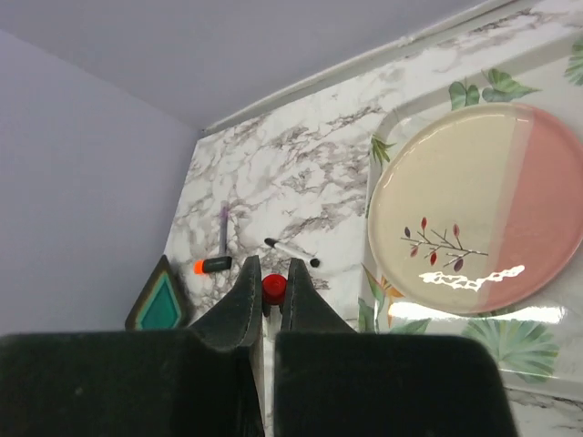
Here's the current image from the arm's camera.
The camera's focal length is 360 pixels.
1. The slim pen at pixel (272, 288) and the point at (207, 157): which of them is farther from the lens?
the point at (207, 157)
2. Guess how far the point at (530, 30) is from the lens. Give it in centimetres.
37.0 centimetres
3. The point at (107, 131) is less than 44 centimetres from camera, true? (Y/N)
N
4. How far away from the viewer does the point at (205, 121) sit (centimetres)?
91.0 centimetres
